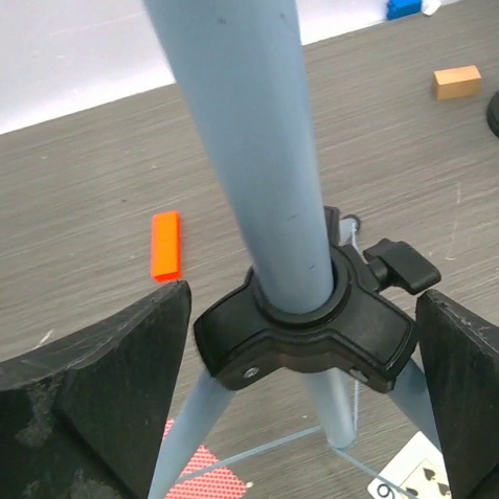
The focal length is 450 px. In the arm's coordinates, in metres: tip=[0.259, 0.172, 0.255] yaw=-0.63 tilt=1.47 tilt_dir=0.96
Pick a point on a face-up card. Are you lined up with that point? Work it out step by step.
Face-up card: at (413, 470)
Going straight down, the gripper lands at: (300, 300)
Error right in the picture ≈ 0.042 m
Error up in the picture ≈ -0.019 m
Picture right, in the arm's axes = (cos(yaw), sin(yaw)) = (cos(-0.63), sin(-0.63)) = (0.808, -0.589)
Picture up, in the arm's axes = (-sin(yaw), cos(yaw)) = (0.589, 0.808)
Move = error right × picture right + error up × picture up = 0.042 × (0.808, -0.589) + (-0.019) × (0.589, 0.808) = (0.023, -0.040) m
Target = tip + move = (0.259, 0.172) + (0.023, -0.040) = (0.282, 0.132) m
Length of the move = √(0.023² + (-0.040)²) = 0.046 m
Lined up (within 0.02 m)? 0.046 ≥ 0.02, so no
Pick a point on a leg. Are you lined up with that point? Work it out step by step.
Leg: at (213, 393)
Going straight down, the gripper lands at: (300, 300)
Error right in the picture ≈ -0.032 m
Error up in the picture ≈ -0.026 m
Picture right, in the arm's axes = (cos(yaw), sin(yaw)) = (cos(-0.63), sin(-0.63)) = (0.808, -0.589)
Picture up, in the arm's axes = (-sin(yaw), cos(yaw)) = (0.589, 0.808)
Move = error right × picture right + error up × picture up = -0.032 × (0.808, -0.589) + (-0.026) × (0.589, 0.808) = (-0.041, -0.002) m
Target = tip + move = (0.259, 0.172) + (-0.041, -0.002) = (0.218, 0.170) m
Length of the move = √((-0.041)² + (-0.002)²) = 0.041 m
Lined up (within 0.02 m)? 0.041 ≥ 0.02, so no
